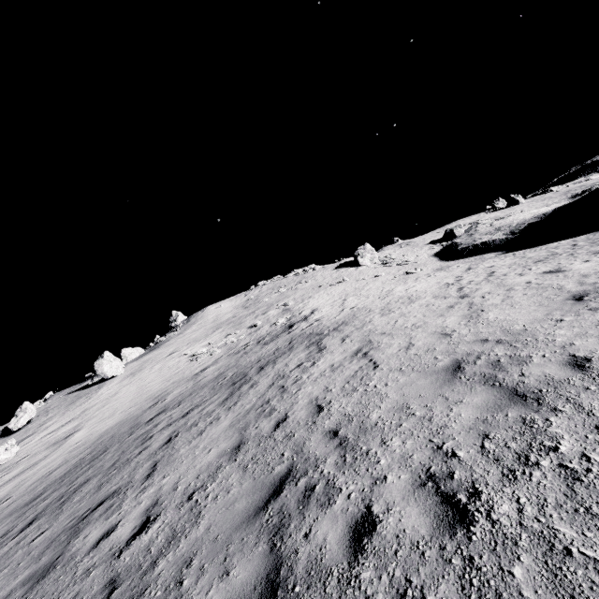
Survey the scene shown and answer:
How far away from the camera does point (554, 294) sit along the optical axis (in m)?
8.42

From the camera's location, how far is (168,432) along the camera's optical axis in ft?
34.6

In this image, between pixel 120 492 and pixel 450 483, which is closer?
pixel 450 483

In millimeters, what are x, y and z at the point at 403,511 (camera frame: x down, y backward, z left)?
(2386, -3371, -1175)

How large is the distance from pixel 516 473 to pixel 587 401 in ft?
5.04

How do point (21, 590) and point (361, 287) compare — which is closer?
point (21, 590)

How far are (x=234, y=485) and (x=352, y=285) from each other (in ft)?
92.9

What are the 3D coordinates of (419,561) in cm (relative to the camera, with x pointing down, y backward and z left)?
(243, -279, -112)

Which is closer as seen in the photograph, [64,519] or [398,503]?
[398,503]

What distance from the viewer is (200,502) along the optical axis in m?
5.67

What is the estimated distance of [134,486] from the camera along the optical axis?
25.3ft

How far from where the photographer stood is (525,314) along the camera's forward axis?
767cm

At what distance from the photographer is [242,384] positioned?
1216cm

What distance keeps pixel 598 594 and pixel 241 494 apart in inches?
183

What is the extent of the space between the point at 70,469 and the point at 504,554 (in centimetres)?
1505

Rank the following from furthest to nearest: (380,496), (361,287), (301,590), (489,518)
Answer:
(361,287) > (380,496) > (301,590) > (489,518)

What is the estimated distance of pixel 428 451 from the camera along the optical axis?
412 cm

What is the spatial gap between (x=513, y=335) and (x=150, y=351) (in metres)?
42.8

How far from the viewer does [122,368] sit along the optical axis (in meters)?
28.2

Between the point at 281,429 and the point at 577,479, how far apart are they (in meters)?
5.27

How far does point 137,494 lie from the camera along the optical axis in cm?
718

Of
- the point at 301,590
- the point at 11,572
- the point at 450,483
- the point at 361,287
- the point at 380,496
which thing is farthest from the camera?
the point at 361,287

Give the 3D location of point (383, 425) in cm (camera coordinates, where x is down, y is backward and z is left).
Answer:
(220, -525, -147)
